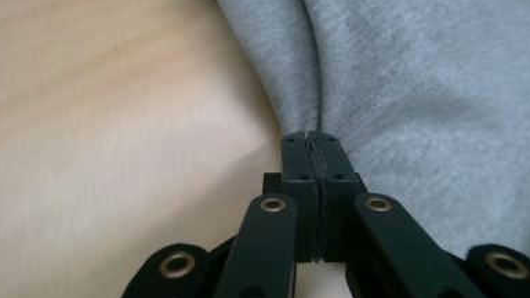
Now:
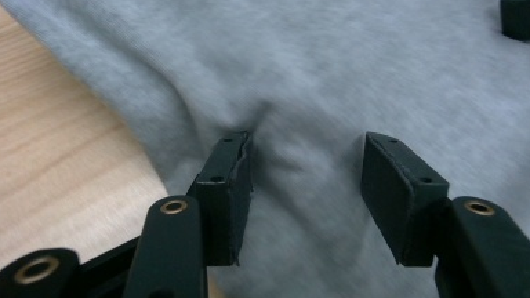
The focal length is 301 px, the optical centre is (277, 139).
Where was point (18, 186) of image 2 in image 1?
[77, 72]
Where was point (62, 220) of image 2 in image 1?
[120, 103]
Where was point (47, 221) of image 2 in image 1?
[106, 103]
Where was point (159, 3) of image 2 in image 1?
out of view
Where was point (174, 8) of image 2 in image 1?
out of view
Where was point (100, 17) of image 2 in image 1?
out of view
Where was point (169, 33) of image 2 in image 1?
out of view
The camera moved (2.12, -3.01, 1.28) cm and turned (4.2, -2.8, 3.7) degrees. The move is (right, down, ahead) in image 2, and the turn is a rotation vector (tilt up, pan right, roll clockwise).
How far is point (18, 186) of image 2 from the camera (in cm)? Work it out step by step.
Same point in image 1: (77, 72)
Lens distortion: small
With the camera's turn undone = (77, 72) rotated by (-4.2, 2.8, -3.7) degrees = (97, 108)
Shift in x = 97 − 18 = 79 px
Pixels from centre = 97 − 277 = -180 px
Depth = (focal length × move right − pixels from centre × move ahead) / shift = (301 × 2.12 − (-180) × 1.28) / 79 = (638.12 − (-230.4)) / 79 = 868.52 / 79 = 11.0 cm
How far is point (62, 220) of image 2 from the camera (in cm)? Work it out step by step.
Same point in image 1: (120, 103)
Lens distortion: small
With the camera's turn undone = (120, 103) rotated by (-4.2, 2.8, -3.7) degrees = (138, 135)
Shift in y = 135 − 220 = -85 px
Pixels from centre = 135 − 139 = -4 px
Depth = (focal length × move down − pixels from centre × move ahead) / shift = (301 × (-3.01) − (-4) × 1.28) / (-85) = (-906.01 − (-5.12)) / (-85) = -900.89 / (-85) = 10.6 cm
